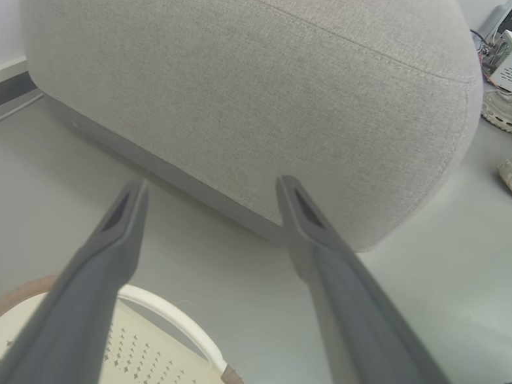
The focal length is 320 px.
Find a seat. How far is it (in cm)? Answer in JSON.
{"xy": [257, 63], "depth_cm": 29.9}
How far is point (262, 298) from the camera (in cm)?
44.1
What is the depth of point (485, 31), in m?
1.299
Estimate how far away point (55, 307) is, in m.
0.065
